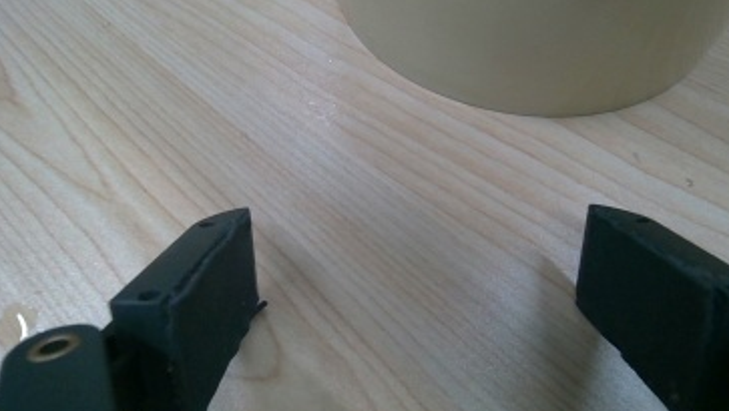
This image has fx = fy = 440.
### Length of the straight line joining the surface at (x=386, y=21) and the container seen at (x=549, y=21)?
The straight-line distance between the surface at (x=386, y=21) and the container seen at (x=549, y=21) is 5 cm.

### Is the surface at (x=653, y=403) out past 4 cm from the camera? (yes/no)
yes

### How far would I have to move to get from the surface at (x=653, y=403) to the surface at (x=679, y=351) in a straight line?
The distance from the surface at (x=653, y=403) to the surface at (x=679, y=351) is 4 cm.

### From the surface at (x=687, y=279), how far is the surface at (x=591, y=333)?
The direct distance between the surface at (x=687, y=279) and the surface at (x=591, y=333) works out to 4 cm.

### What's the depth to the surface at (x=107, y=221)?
Along the camera's viewing axis, the surface at (x=107, y=221) is 12 cm out.

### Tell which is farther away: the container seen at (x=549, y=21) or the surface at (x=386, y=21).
Given the container seen at (x=549, y=21) and the surface at (x=386, y=21), the farther one from the lens is the surface at (x=386, y=21).

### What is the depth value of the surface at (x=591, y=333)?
The surface at (x=591, y=333) is at a depth of 10 cm.

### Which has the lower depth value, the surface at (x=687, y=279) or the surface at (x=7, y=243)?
For the surface at (x=687, y=279) versus the surface at (x=7, y=243), closer to the camera is the surface at (x=687, y=279).

